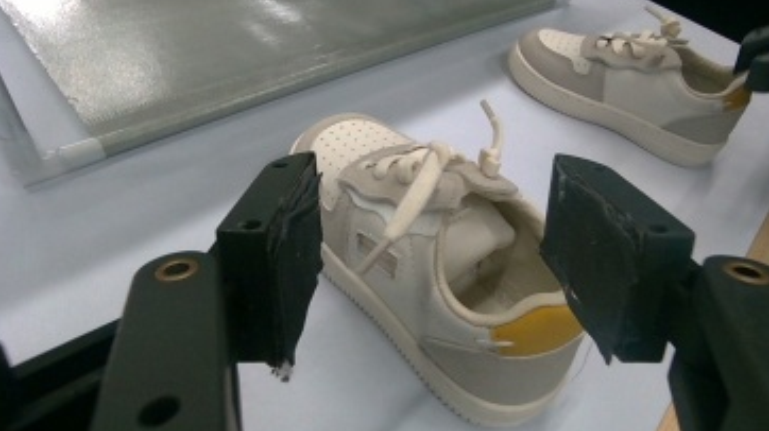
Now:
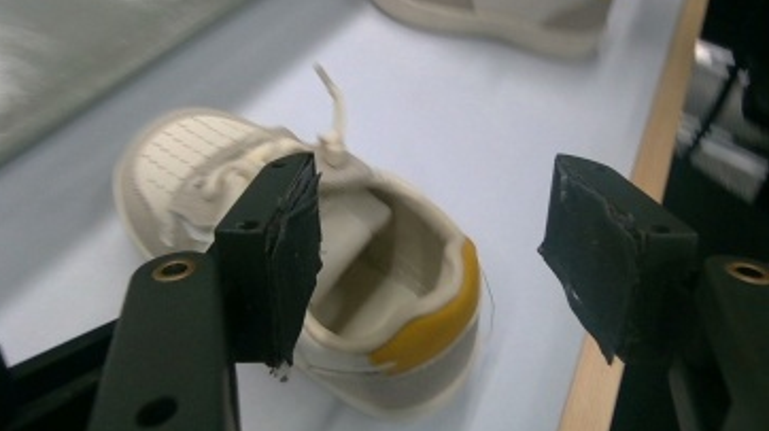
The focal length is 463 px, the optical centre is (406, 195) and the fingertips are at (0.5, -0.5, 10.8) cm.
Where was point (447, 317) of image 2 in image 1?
[566, 316]
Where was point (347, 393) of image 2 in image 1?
[446, 375]
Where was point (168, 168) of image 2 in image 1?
[340, 152]
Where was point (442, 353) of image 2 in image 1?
[551, 353]
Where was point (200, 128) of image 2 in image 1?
[368, 130]
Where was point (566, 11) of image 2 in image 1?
[690, 121]
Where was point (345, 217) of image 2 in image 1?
[478, 224]
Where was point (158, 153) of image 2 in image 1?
[332, 139]
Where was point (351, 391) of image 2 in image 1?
[454, 372]
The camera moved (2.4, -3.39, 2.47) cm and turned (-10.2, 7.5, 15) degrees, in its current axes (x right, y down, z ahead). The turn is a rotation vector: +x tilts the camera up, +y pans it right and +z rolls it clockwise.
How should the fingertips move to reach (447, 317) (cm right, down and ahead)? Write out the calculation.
In image 1: (566, 316)
Lens distortion: small
Corrected for the turn = (566, 316) rotated by (10.2, -7.5, -15) degrees = (512, 194)
Shift in y = 194 − 317 = -123 px
Pixels from centre = 194 − 195 = -1 px
Depth = (focal length × move down − pixels from centre × move ahead) / shift = (463 × (-3.39) − (-1) × 2.47) / (-123) = (-1569.57 − (-2.47)) / (-123) = -1567.1 / (-123) = 12.7 cm
Right of the camera = (x − centre x) × depth / focal length = (447 − 406) × 12.7 / 463 = 1.1 cm
Down from the camera = (y − centre y) × depth / focal length = (317 − 195) × 12.7 / 463 = 3.3 cm
Offset = (right, down, depth) − fingertips = (1.1, 3.3, 12.7) − (0.5, -0.5, 10.8) = (0.6, 3.8, 1.9) cm
Between the fingers? no
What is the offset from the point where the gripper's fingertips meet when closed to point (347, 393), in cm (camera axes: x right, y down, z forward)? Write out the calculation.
In image 1: (446, 375)
Lens distortion: small
Corrected for the turn = (446, 375) rotated by (10.2, -7.5, -15) degrees = (418, 277)
Shift in y = 277 − 393 = -116 px
Pixels from centre = 277 − 195 = 82 px
Depth = (focal length × move down − pixels from centre × move ahead) / shift = (463 × (-3.39) − 82 × 2.47) / (-116) = (-1569.57 − 202.54) / (-116) = -1772.11 / (-116) = 15.3 cm
Right of the camera = (x − centre x) × depth / focal length = (347 − 406) × 15.3 / 463 = -1.9 cm
Down from the camera = (y − centre y) × depth / focal length = (393 − 195) × 15.3 / 463 = 6.5 cm
Offset = (right, down, depth) − fingertips = (-1.9, 6.5, 15.3) − (0.5, -0.5, 10.8) = (-2.4, 7.0, 4.5) cm
Between the fingers? no
